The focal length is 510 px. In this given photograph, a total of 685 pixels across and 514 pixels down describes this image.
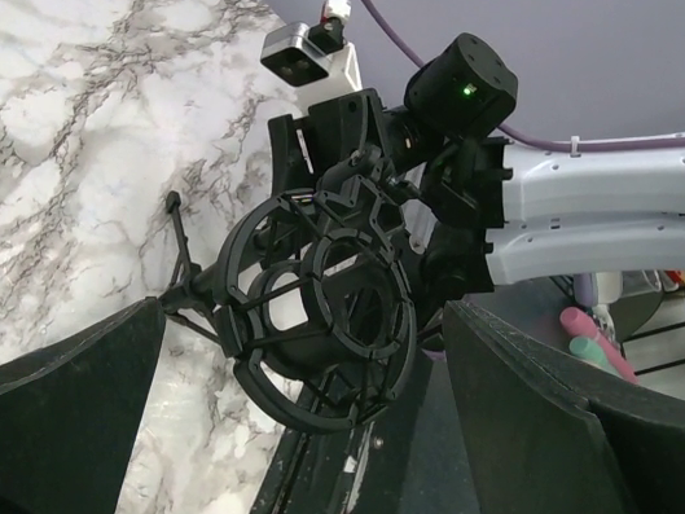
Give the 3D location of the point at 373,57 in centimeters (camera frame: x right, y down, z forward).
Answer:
(4.5, -29.3, 74.1)

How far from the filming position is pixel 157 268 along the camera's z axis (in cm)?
43.8

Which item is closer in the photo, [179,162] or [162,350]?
[162,350]

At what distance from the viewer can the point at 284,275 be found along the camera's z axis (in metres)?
0.177

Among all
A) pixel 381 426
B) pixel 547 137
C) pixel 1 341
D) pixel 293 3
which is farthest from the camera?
pixel 547 137

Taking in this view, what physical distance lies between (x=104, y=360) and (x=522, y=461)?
0.285 feet

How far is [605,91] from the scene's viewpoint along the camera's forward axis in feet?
2.281

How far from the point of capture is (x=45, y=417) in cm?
8.5

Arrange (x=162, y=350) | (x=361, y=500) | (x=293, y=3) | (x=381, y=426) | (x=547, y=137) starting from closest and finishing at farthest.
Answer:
(x=162, y=350), (x=361, y=500), (x=381, y=426), (x=293, y=3), (x=547, y=137)

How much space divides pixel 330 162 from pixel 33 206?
236mm

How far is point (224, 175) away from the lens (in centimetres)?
52.8

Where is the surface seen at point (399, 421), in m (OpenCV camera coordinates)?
(0.062, 0.181, 0.561)

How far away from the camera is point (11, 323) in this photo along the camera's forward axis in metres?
0.347

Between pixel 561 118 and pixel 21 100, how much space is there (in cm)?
67.4

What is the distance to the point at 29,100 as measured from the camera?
0.415 meters

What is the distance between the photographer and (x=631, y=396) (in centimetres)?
8.0

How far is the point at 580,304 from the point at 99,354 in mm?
961

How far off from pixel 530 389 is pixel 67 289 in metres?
0.380

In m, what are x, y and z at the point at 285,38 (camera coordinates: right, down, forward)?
(-0.040, -0.153, 0.350)

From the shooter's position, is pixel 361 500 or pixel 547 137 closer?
pixel 361 500

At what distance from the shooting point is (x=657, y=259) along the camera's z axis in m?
0.443

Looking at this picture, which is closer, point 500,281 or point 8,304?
point 8,304

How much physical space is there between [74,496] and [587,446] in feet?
0.297
